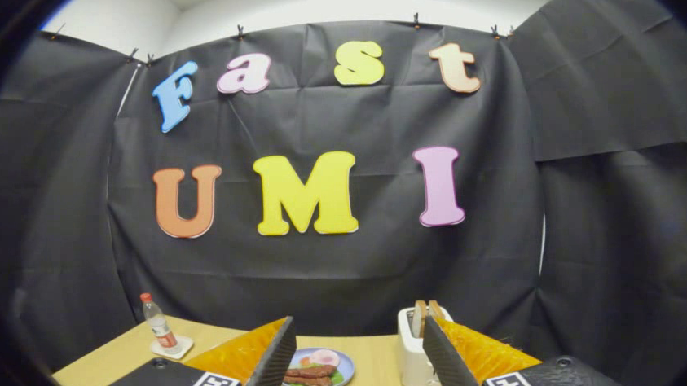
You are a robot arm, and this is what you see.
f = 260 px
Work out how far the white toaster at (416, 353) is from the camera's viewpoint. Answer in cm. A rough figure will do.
39 centimetres

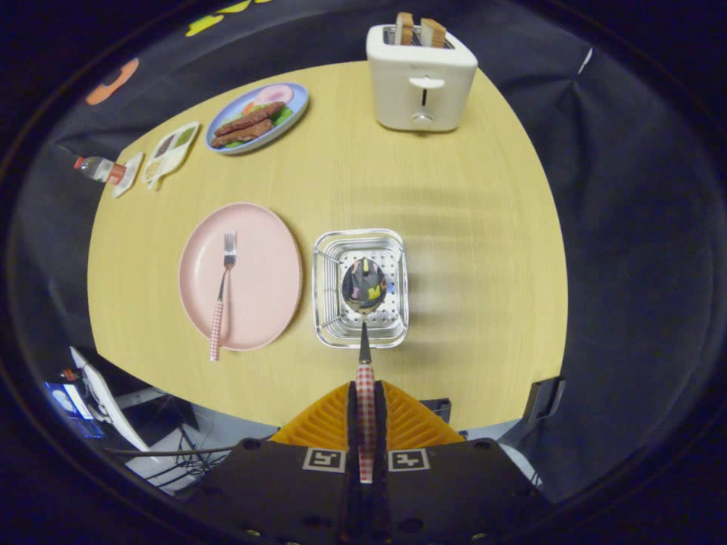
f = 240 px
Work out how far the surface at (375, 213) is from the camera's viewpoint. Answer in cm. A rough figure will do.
30 centimetres

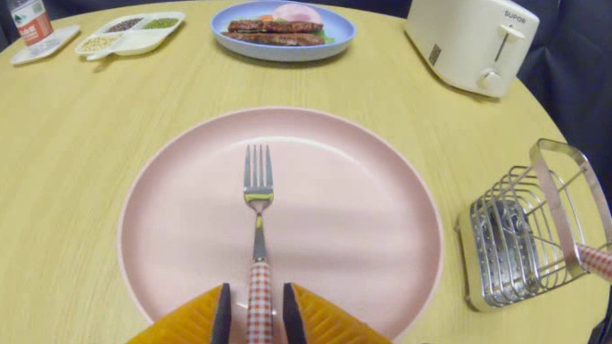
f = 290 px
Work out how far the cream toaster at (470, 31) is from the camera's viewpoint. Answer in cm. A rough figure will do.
26 centimetres

